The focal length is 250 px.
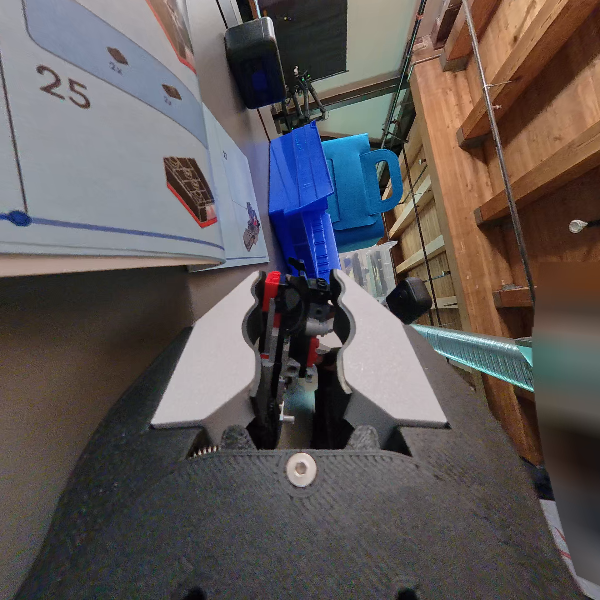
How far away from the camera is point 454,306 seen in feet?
15.630

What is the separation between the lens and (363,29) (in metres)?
3.528

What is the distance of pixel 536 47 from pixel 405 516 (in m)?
3.991

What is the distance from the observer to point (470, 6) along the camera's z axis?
3.048 meters

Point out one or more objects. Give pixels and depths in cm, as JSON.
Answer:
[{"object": "table", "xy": [81, 357], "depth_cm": 7.2}, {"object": "blue bin", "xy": [300, 194], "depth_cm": 38.3}, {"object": "lego model", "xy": [289, 327], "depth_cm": 12.9}]

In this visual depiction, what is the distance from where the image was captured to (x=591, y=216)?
2.404 metres

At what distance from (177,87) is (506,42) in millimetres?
4830

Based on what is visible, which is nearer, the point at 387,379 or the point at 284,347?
the point at 387,379

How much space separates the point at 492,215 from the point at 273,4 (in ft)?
12.405

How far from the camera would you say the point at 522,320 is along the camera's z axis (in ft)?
11.416

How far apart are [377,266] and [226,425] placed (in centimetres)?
206.0

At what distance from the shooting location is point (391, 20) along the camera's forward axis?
3499mm

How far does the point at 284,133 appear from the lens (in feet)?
12.345

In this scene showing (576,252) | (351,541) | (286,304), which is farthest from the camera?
(576,252)

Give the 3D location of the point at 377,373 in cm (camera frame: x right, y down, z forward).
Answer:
(2.3, 2.2, 7.5)

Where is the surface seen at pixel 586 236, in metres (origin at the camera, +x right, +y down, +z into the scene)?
(2.811, -0.625, 2.473)

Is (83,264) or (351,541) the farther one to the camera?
(83,264)

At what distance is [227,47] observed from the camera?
0.975 ft
